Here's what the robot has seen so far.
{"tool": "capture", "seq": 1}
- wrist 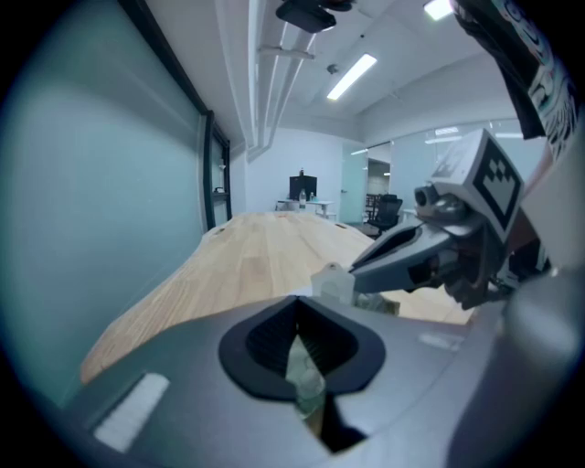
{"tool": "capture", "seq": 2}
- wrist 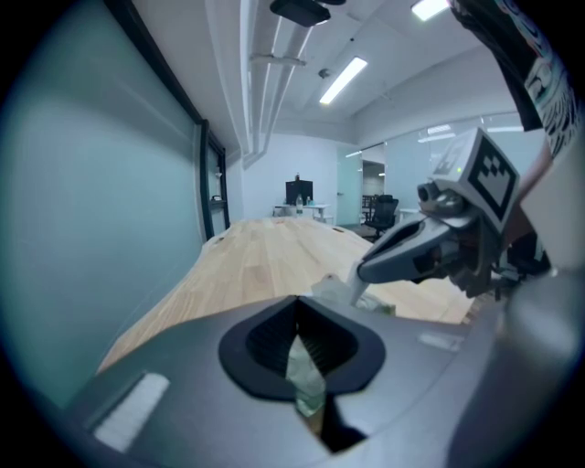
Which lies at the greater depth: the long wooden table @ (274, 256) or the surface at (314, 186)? The surface at (314, 186).
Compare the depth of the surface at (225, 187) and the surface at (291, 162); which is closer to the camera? The surface at (225, 187).
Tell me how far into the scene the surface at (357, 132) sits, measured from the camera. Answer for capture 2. 341.8 cm.
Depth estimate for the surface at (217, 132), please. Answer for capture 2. 132.4 cm.
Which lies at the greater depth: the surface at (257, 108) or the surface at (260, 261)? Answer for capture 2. The surface at (257, 108).
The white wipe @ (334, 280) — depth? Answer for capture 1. 11.6 cm.
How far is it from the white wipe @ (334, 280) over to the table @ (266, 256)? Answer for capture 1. 32.0 cm.
